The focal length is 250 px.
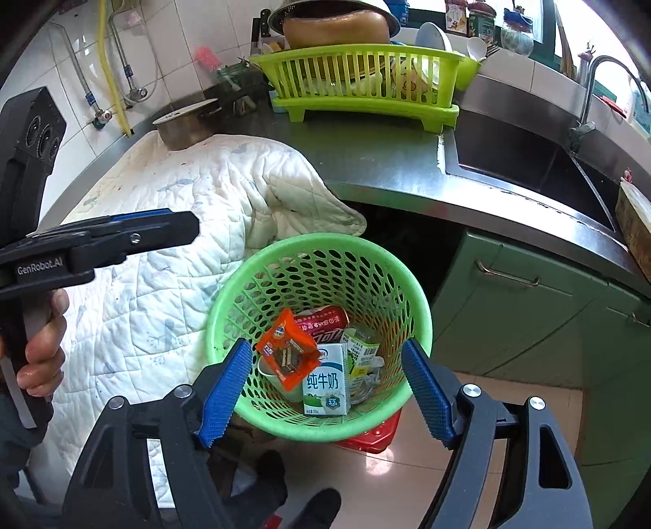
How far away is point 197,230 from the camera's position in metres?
0.124

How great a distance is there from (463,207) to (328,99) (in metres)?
0.331

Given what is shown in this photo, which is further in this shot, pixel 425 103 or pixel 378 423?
pixel 425 103

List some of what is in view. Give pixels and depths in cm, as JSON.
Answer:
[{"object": "milk carton", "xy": [325, 383], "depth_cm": 33.3}, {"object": "white cup", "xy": [266, 366], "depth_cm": 35.2}, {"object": "smaller crumpled carton", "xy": [359, 349], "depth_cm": 35.8}, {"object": "red can", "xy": [325, 326], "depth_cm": 40.5}]

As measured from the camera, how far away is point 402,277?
0.301m

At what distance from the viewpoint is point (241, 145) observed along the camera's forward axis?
0.429m

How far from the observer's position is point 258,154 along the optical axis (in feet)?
1.254

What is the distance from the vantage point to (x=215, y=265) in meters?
0.309

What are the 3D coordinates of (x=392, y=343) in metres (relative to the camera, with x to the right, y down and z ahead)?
(0.105, 0.103, 0.368)

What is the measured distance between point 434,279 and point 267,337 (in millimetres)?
322

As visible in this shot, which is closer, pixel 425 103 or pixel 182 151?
pixel 425 103

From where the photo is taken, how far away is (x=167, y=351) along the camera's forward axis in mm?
246

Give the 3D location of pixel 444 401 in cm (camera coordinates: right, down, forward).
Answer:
(4.0, 4.2, 7.0)

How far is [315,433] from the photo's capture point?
0.209 metres

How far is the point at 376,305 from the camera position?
392 millimetres

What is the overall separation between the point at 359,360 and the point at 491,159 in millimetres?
417

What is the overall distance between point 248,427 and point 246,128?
2.670 ft

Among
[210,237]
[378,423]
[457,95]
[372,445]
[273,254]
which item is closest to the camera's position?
[378,423]
